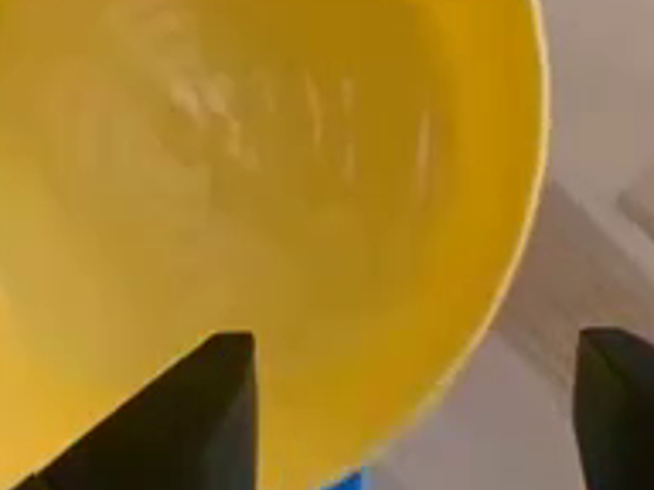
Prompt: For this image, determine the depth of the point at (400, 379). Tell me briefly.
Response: 15.9 cm.

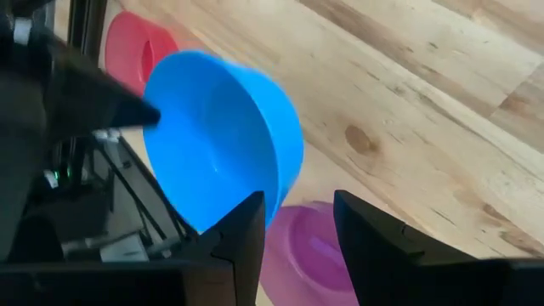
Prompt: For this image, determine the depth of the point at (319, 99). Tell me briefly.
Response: 25.1 cm.

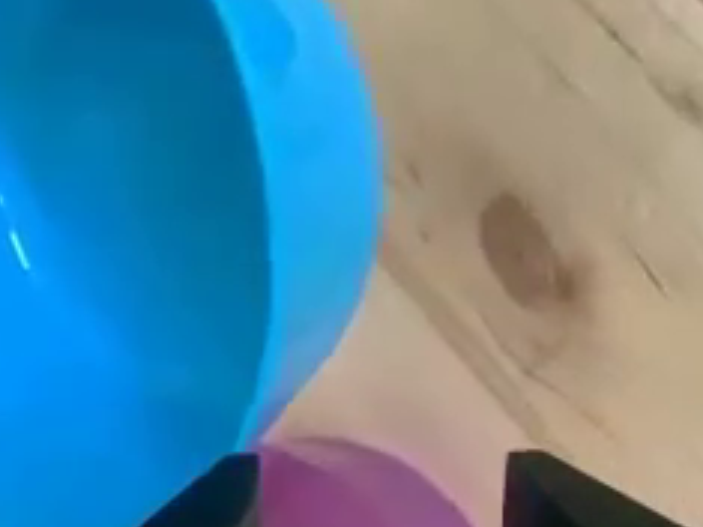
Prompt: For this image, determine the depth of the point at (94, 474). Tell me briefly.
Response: 16.6 cm.

